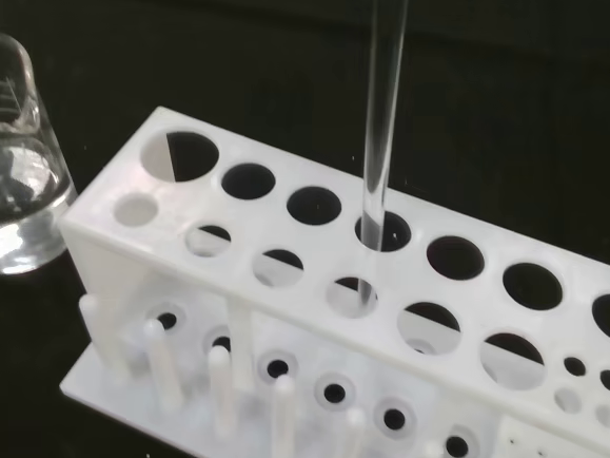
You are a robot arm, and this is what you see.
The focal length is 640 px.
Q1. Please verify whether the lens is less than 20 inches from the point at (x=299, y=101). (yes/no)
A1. Yes.

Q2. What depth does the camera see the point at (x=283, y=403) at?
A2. From the viewpoint of this photo, the point at (x=283, y=403) is 9.0 inches away.

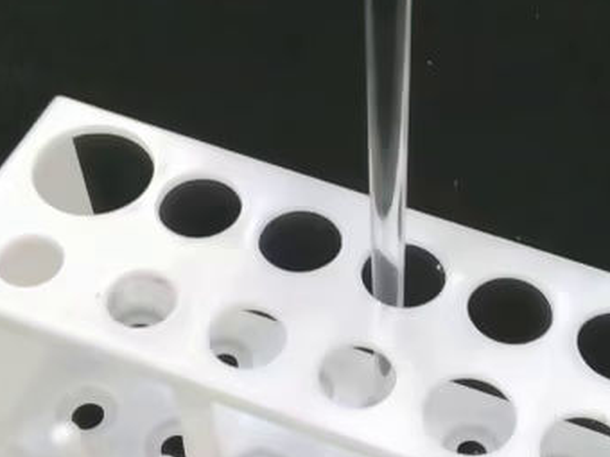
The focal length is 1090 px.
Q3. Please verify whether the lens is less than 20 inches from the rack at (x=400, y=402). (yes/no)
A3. Yes.

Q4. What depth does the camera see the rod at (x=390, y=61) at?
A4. From the viewpoint of this photo, the rod at (x=390, y=61) is 7.7 inches away.

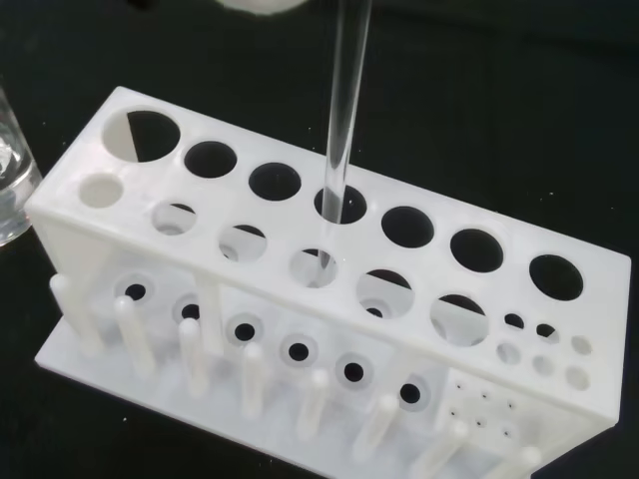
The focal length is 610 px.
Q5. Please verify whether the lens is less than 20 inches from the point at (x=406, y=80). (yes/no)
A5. Yes.

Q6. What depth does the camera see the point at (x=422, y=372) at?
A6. From the viewpoint of this photo, the point at (x=422, y=372) is 11.5 inches away.

